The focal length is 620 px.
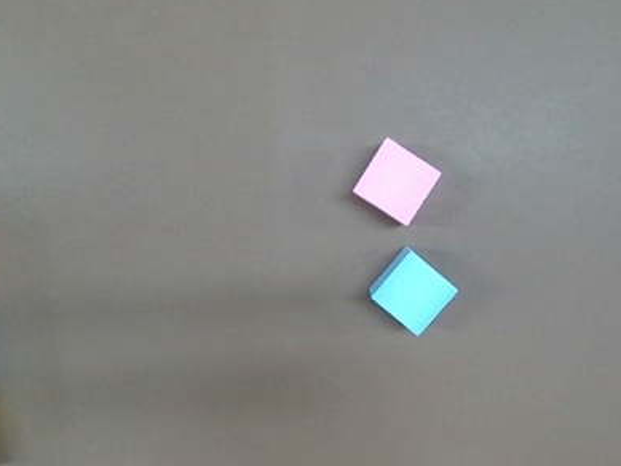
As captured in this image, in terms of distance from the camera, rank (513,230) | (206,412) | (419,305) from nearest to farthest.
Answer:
(419,305) → (513,230) → (206,412)

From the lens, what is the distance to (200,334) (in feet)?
2.187

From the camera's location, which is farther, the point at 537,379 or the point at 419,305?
the point at 537,379

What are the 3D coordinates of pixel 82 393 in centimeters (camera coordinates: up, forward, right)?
(-17.8, 68.3, -25.3)

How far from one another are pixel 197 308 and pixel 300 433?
17.7cm

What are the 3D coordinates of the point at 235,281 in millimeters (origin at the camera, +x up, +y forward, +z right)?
(-53, 659, -79)

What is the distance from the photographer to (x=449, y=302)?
2.115 ft

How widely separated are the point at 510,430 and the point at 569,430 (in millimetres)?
64

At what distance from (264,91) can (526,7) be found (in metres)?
0.272

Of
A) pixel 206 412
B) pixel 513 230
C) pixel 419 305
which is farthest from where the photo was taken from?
pixel 206 412

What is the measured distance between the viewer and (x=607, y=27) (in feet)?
2.003

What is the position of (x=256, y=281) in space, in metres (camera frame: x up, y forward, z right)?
(-0.053, 0.657, -0.057)

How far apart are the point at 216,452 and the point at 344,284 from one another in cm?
23.6

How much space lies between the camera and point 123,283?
670 millimetres

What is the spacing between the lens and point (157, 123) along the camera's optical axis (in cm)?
65.7

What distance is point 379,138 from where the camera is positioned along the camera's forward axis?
0.637 meters

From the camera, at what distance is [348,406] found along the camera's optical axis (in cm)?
65.6

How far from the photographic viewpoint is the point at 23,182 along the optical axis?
0.673 m

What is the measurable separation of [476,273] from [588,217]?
12.7 cm

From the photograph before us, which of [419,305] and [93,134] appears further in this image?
[93,134]

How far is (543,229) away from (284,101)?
295mm

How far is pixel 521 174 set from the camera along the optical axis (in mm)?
626

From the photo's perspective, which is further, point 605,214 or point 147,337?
point 147,337
